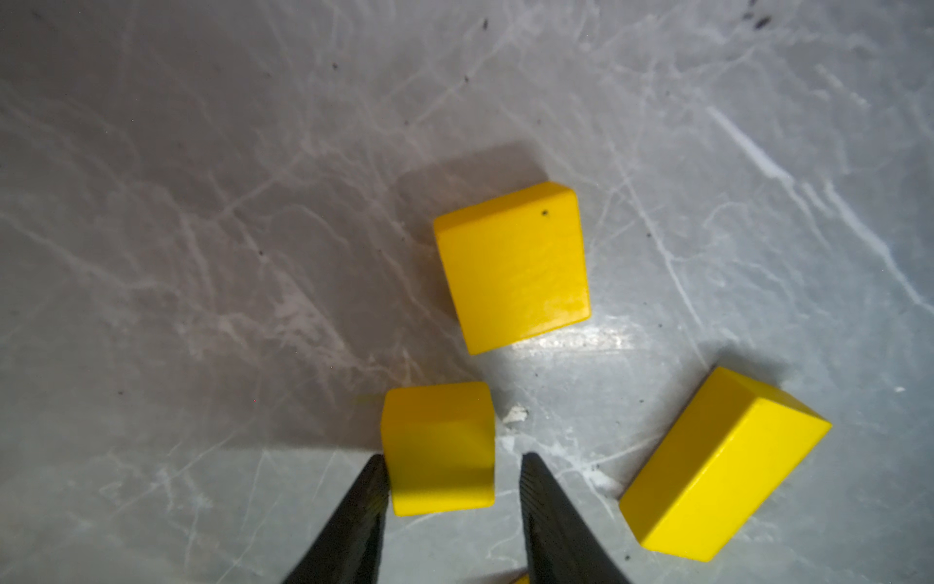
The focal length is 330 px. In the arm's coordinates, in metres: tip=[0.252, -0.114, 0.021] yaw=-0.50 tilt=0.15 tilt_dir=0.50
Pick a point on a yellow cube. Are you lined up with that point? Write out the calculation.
Yellow cube: at (744, 432)
Spot straight below the gripper: (452, 475)
Offset right in the picture ≈ 0.084 m
Offset up in the picture ≈ 0.011 m
Picture right, in the arm's axes = (cos(yaw), sin(yaw)) = (cos(-0.50), sin(-0.50)) = (0.878, -0.479)
Picture up, in the arm's axes = (-sin(yaw), cos(yaw)) = (0.479, 0.878)
Move = offset right × picture right + offset up × picture up = 0.084 × (0.878, -0.479) + 0.011 × (0.479, 0.878) = (0.079, -0.031) m
New position = tip + move = (0.252, -0.114) + (0.079, -0.031) = (0.331, -0.145) m
Length of the move = √(0.079² + (-0.031)²) = 0.085 m
Lined up (within 0.02 m)? 0.085 ≥ 0.02, so no
